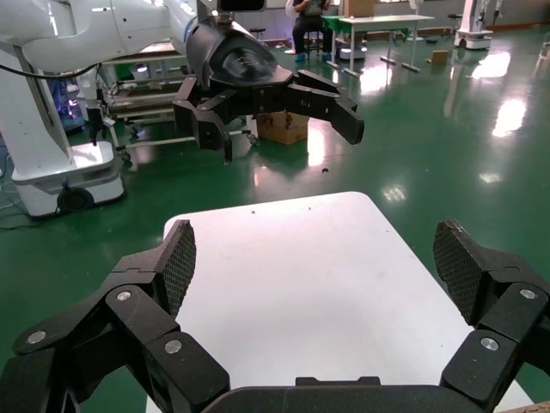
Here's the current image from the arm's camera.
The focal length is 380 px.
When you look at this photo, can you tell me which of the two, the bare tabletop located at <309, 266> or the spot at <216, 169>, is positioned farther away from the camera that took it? The spot at <216, 169>
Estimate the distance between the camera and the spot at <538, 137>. ~2.81 m
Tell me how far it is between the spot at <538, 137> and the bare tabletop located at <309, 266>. ~2.86 m
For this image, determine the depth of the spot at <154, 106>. ~3.13 m
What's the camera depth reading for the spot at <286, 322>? ~0.71 m
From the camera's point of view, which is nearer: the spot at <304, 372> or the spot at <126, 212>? The spot at <304, 372>
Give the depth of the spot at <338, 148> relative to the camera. ~2.86 m
